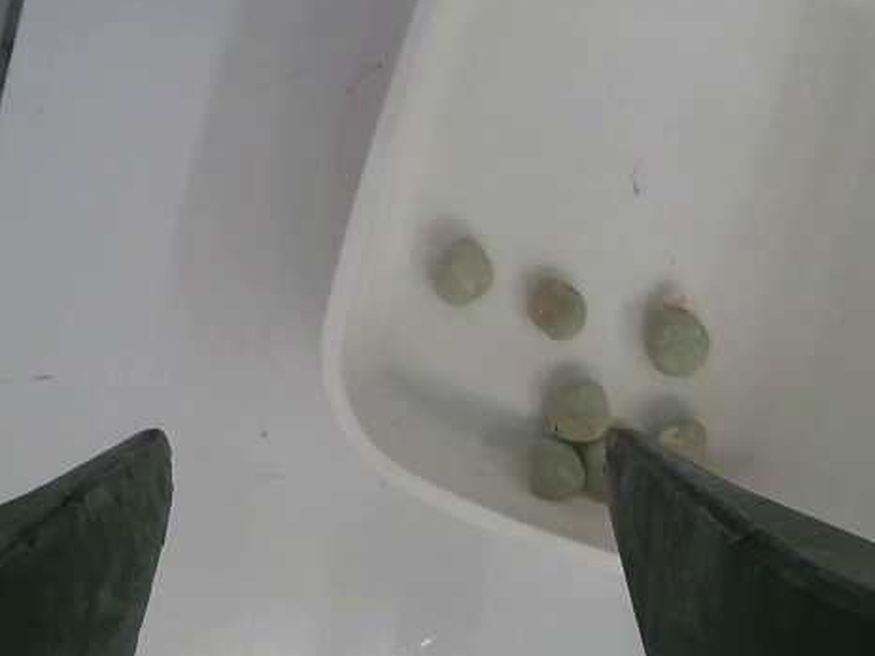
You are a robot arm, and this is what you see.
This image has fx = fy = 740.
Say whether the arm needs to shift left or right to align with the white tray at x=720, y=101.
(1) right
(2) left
(1)
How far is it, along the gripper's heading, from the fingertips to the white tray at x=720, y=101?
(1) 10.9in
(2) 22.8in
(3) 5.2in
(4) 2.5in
(1)
